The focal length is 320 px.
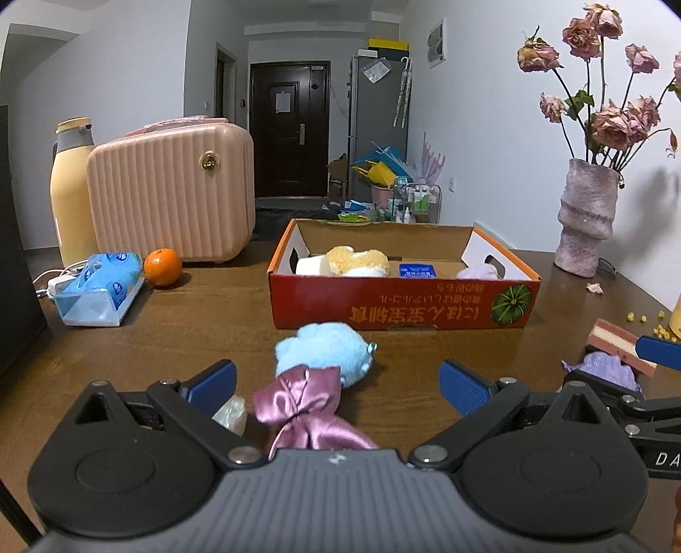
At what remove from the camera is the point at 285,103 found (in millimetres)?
4096

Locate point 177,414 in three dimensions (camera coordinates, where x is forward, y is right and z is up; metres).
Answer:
(0.073, -0.043, -0.035)

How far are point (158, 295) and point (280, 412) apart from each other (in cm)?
32.1

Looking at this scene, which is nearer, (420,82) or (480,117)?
(480,117)

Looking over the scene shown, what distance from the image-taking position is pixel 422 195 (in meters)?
1.893

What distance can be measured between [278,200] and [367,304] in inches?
177.45

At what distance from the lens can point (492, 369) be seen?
30.1 centimetres

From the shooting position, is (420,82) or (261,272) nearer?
(261,272)

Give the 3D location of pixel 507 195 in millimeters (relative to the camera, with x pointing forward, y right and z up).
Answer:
(1195, 724, 382)

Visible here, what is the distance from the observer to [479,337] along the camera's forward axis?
0.351 meters

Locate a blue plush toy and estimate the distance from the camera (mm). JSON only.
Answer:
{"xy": [326, 352], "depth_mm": 271}

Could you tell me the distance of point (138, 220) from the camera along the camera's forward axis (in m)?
0.458

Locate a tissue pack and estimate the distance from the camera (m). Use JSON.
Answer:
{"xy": [102, 287], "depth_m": 0.320}

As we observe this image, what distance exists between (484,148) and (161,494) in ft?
5.508

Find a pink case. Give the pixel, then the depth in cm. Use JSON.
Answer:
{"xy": [170, 196], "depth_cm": 44.9}

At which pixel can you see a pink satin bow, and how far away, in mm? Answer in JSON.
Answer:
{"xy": [304, 398], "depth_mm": 210}

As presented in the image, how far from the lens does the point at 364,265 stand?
0.401 metres

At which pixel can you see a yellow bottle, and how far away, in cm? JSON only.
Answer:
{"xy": [72, 187], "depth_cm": 43.0}

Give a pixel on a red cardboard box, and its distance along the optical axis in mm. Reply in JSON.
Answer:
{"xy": [404, 305], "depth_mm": 347}

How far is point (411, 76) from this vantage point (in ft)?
8.132

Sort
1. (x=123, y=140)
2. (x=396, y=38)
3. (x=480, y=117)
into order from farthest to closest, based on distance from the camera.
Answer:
(x=396, y=38) → (x=480, y=117) → (x=123, y=140)

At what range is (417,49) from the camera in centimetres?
219.2

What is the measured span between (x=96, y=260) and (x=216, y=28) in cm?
348.4
